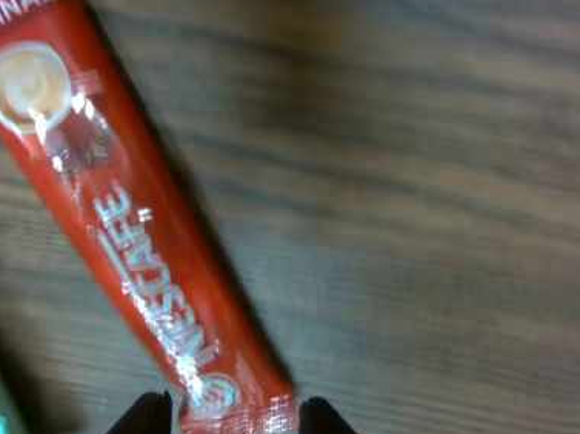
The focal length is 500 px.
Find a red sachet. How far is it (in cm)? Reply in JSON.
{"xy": [5, 22], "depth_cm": 9.5}
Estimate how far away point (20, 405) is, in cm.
15.0
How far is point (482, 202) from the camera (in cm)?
11.2
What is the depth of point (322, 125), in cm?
10.7
